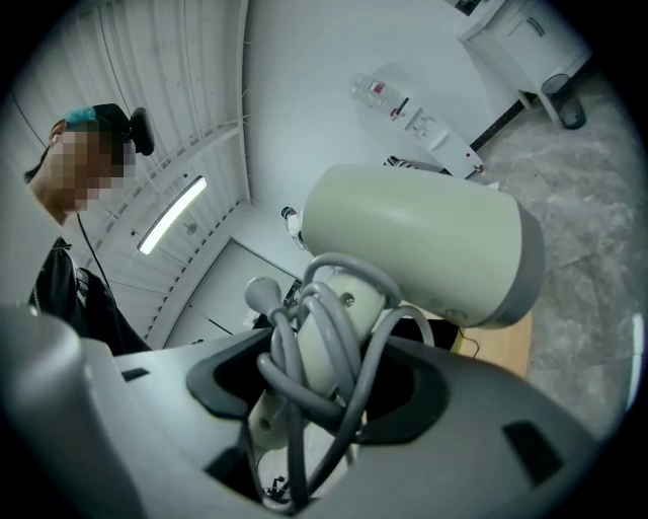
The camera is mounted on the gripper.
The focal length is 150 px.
> Please tell me the depth of the point at x=309, y=152 as seen from the camera. Round it.
In camera coordinates, the point at x=309, y=152 has a depth of 1.8 meters.
> Farther one, the point at x=285, y=284 or the point at x=433, y=151?
Between the point at x=285, y=284 and the point at x=433, y=151, the more distant from the lens is the point at x=285, y=284.
> Report the depth value at the point at x=314, y=169. Round it.
The picture puts the point at x=314, y=169 at a depth of 2.0 meters.
> How far is the point at x=289, y=300 located from the point at x=260, y=223? Round it.
As the crow flies, the point at x=289, y=300 to the point at x=260, y=223 is 1.8 meters.
> Is the point at x=260, y=223 less than 7 meters away from where the picture was taken? Return a boolean.
True
